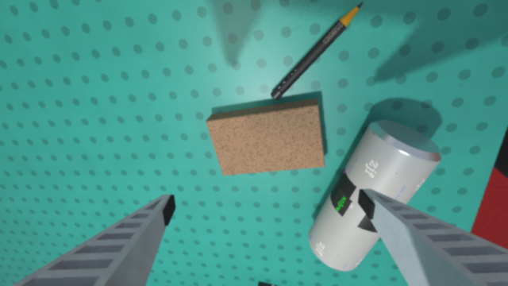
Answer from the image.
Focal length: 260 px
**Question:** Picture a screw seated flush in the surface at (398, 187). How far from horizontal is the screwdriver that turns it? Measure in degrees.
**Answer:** 86

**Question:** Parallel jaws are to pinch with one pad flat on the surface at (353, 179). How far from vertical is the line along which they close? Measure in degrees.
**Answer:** 61

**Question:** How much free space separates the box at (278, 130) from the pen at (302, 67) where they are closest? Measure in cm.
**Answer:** 0.5

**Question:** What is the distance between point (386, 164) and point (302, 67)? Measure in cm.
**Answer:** 9.4

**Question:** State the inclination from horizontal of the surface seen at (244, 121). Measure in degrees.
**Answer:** 1

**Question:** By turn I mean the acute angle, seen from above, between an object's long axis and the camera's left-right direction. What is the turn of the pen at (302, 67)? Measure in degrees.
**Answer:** 50

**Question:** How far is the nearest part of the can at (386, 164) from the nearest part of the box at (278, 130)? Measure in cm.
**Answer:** 1.5

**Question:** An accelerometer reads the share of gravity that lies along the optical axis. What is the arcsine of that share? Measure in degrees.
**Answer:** 60

